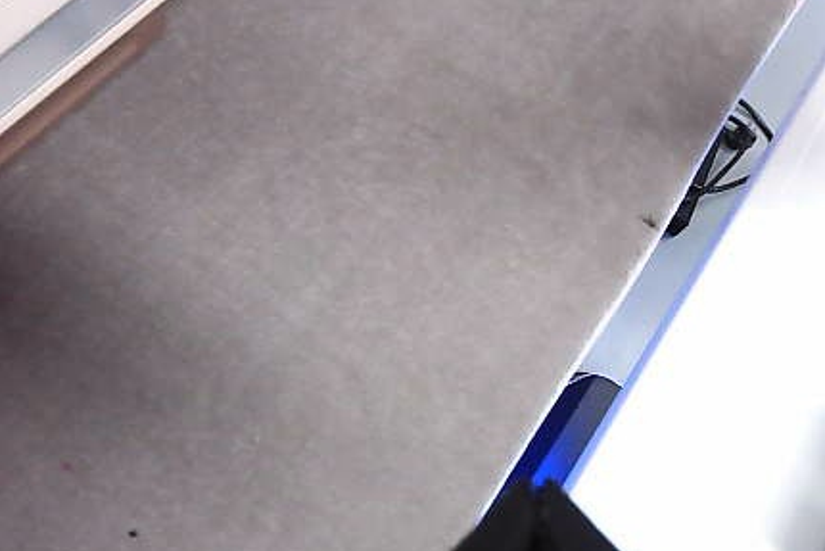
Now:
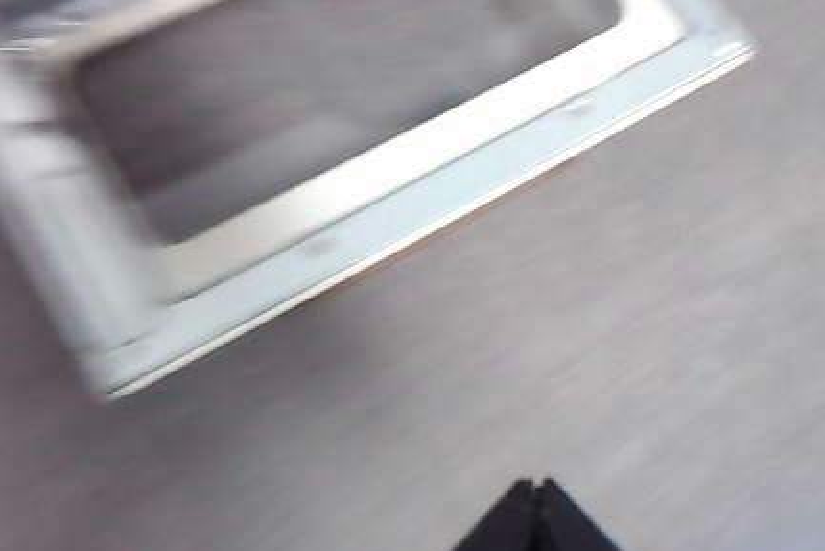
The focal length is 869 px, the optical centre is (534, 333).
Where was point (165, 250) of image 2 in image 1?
out of view
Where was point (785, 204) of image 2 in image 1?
[405, 26]
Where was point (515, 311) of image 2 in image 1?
[153, 191]
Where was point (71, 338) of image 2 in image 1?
out of view
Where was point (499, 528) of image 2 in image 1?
on the gripper
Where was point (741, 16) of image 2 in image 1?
out of view
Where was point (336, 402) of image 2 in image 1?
out of view
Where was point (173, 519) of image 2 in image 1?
out of view
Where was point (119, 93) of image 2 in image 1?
out of view
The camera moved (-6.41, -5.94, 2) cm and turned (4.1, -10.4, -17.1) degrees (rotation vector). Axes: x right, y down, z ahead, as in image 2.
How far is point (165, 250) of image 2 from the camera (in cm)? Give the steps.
In image 1: out of view, so can't triangulate
Estimated depth ~ 35.7 cm
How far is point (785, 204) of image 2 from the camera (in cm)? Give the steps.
In image 1: (405, 26)
Lens distortion: small
With the camera's turn undone = (405, 26) rotated by (-4.1, 10.4, 17.1) degrees = (647, 93)
Disparity in x = 647 - 785 = -138 px
Pixels from centre = 647 - 534 = 113 px
Depth = (focal length * move right - pixels from centre * move ahead) / disparity = (869 * (-6.41) - 113 * 2) / (-138) = (-5570.29 - 226) / (-138) = -5796.29 / (-138) = 42.0 cm
